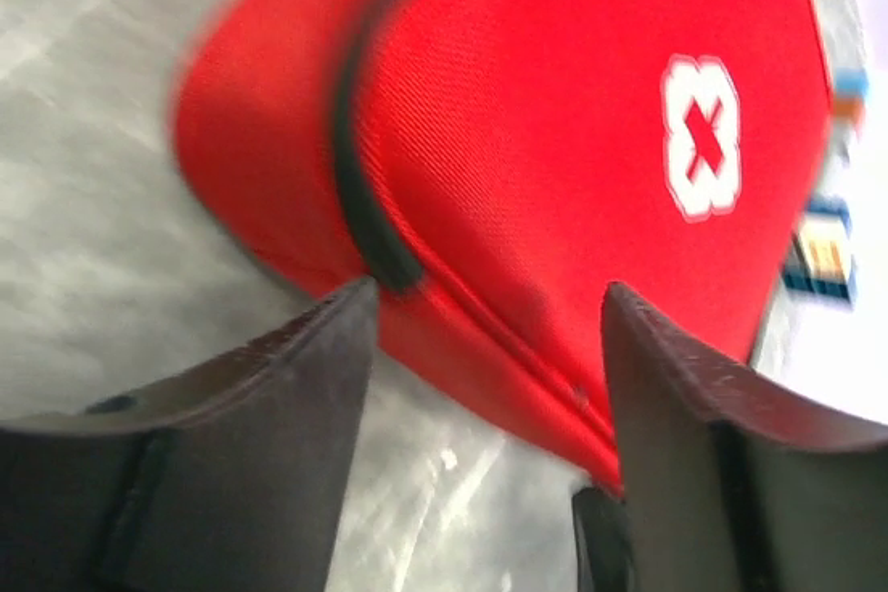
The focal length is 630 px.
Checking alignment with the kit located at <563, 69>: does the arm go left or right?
right
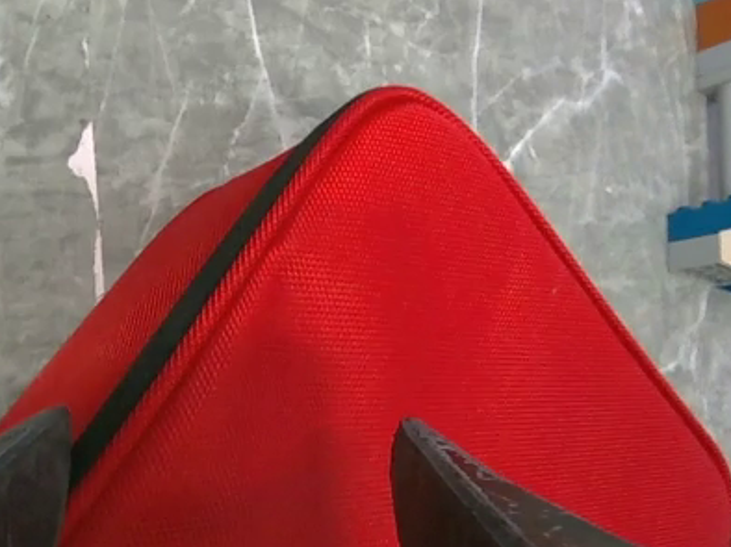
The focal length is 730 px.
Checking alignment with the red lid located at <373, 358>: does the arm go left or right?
right
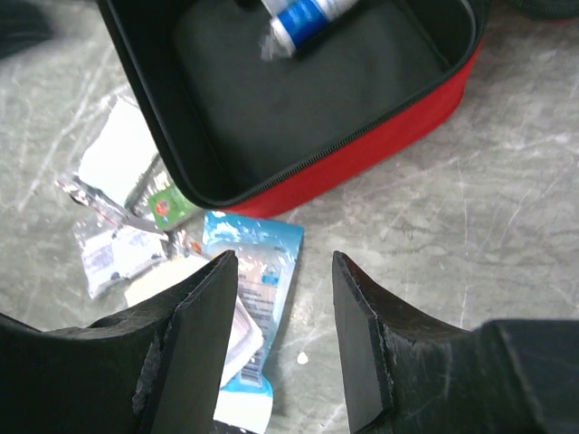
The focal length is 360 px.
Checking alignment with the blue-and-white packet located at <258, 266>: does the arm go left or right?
left
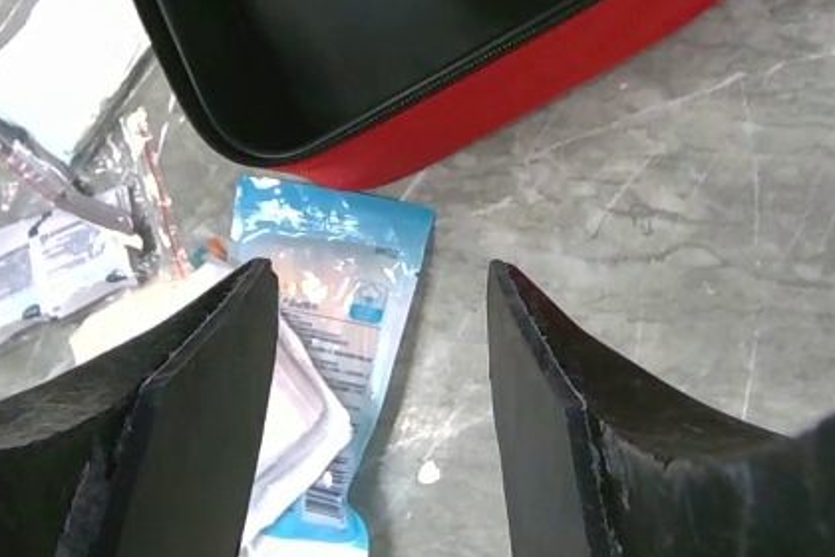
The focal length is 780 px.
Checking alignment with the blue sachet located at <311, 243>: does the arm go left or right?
left
